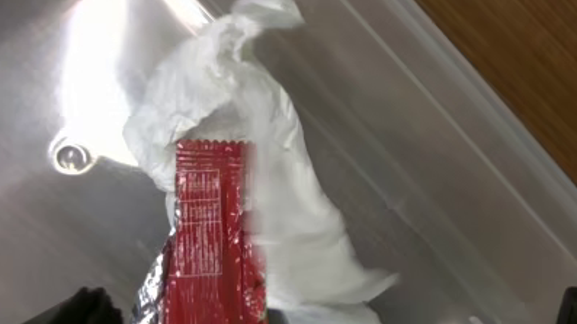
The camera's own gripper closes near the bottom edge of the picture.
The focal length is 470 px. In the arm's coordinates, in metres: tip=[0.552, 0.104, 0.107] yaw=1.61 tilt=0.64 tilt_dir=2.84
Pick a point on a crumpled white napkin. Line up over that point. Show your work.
Crumpled white napkin: at (260, 160)
Where the gripper would land: (283, 269)
Gap right in the picture ≈ -0.011 m
Gap up in the picture ≈ 0.038 m
Picture right, in the arm's axes = (cos(yaw), sin(yaw)) = (cos(1.61), sin(1.61)) = (-0.039, 0.999)
Picture up, in the arm's axes = (-sin(yaw), cos(yaw)) = (-0.999, -0.039)
Move = gap right * picture right + gap up * picture up = -0.011 * (-0.039, 0.999) + 0.038 * (-0.999, -0.039) = (-0.038, -0.012) m
Target = tip + move = (0.552, 0.104) + (-0.038, -0.012) = (0.514, 0.092) m
Length of the move = sqrt((-0.038)^2 + (-0.012)^2) = 0.040 m
Lined up before the move (within 0.02 m)? 0.040 >= 0.02, so no
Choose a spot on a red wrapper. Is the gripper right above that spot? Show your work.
Red wrapper: at (220, 276)
Where the gripper would land: (283, 269)
Gap right in the picture ≈ -0.023 m
Gap up in the picture ≈ -0.002 m
Picture right, in the arm's axes = (cos(yaw), sin(yaw)) = (cos(1.61), sin(1.61)) = (-0.039, 0.999)
Picture up, in the arm's axes = (-sin(yaw), cos(yaw)) = (-0.999, -0.039)
Move = gap right * picture right + gap up * picture up = -0.023 * (-0.039, 0.999) + (-0.002) * (-0.999, -0.039) = (0.003, -0.023) m
Target = tip + move = (0.552, 0.104) + (0.003, -0.023) = (0.555, 0.081) m
Length of the move = sqrt(0.003^2 + (-0.023)^2) = 0.023 m
Lined up (within 0.02 m)? 0.023 >= 0.02, so no
